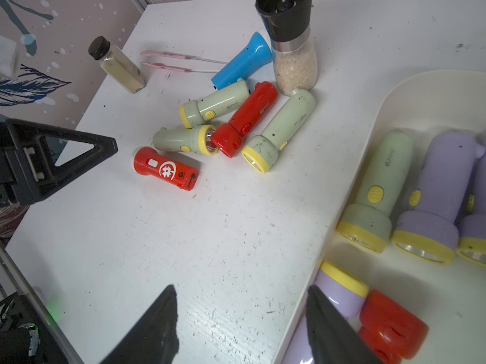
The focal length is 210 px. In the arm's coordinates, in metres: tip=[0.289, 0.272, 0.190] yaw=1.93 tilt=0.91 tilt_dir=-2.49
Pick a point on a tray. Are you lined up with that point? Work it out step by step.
Tray: pixel (426, 92)
Going straight down, the gripper lands at: (293, 280)
Gap right in the image: about 0.158 m
Gap up in the image: about 0.170 m
Image right, in the arm's axes = (cos(yaw), sin(yaw)) = (cos(1.93), sin(1.93)) = (-0.352, 0.936)
Image up, in the arm's axes = (-sin(yaw), cos(yaw)) = (-0.936, -0.352)
Move = gap right * image right + gap up * image up = 0.158 * (-0.352, 0.936) + 0.170 * (-0.936, -0.352) = (-0.215, 0.088) m
Goal = tip + move = (0.289, 0.272) + (-0.215, 0.088) = (0.074, 0.360) m
Distance to move = sqrt((-0.215)^2 + 0.088^2) = 0.232 m
Lined up (within 0.02 m)? 0.232 >= 0.02, so no
